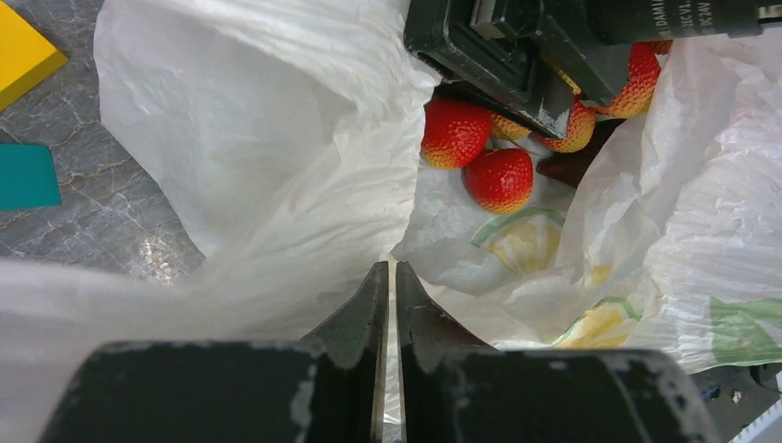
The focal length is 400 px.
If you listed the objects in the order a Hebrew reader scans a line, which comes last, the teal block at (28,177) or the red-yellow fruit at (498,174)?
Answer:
the teal block
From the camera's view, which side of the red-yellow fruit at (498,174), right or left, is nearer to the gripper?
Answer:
left
